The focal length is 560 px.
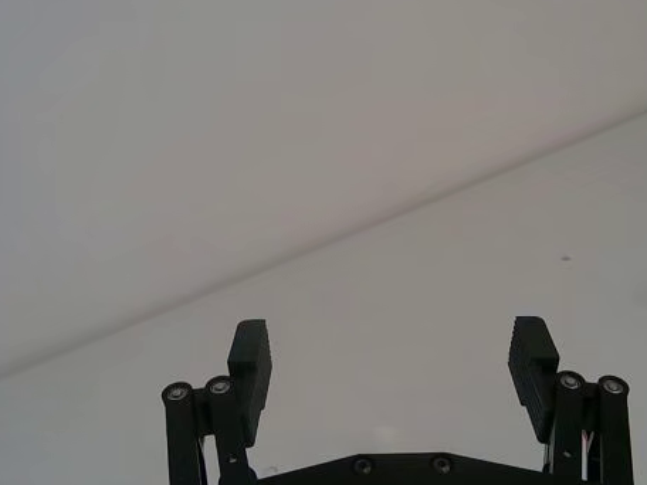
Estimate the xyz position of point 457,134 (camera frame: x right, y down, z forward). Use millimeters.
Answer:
(111, -89, 457)

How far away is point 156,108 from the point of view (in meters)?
0.38

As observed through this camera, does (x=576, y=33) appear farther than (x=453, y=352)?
Yes

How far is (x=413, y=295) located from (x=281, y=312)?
3.52 inches

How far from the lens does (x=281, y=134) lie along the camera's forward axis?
409 millimetres

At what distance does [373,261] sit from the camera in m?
0.40

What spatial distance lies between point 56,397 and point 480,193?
336 millimetres

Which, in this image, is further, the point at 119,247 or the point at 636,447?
the point at 119,247

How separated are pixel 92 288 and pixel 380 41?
0.27 meters

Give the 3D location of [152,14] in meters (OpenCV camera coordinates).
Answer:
(-0.103, -0.138, 0.355)

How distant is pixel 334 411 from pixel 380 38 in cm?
26.4

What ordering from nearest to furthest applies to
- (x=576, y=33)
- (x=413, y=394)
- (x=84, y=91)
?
(x=413, y=394), (x=84, y=91), (x=576, y=33)

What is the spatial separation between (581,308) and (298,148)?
22.6cm

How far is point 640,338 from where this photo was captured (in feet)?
0.88

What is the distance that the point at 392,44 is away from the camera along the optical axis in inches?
16.10

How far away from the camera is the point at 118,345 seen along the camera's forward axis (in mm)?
390

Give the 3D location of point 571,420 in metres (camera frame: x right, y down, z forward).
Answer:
(0.062, 0.045, 0.132)

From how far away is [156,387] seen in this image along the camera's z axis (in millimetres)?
338

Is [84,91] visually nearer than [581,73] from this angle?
Yes

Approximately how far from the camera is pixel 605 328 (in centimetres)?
28.1

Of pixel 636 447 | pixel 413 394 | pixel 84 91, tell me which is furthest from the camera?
pixel 84 91

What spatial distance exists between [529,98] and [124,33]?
0.32 meters

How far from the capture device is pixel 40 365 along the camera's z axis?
0.39 metres
